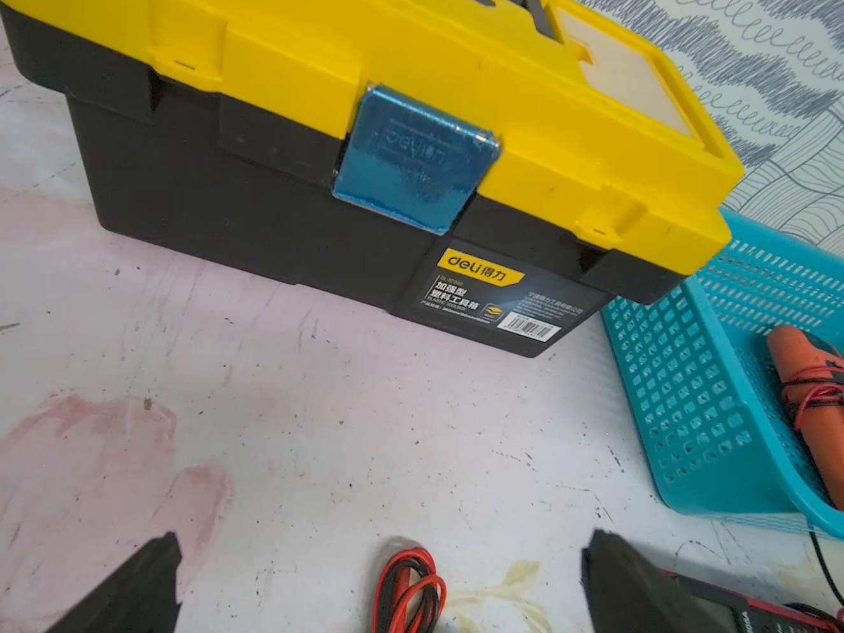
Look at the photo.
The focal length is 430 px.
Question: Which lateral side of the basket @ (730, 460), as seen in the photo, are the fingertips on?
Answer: Left.

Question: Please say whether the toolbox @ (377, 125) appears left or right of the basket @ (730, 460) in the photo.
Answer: Left.

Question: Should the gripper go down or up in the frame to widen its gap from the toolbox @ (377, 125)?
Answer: Down.

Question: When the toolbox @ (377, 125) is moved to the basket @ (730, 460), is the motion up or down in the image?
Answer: Down.

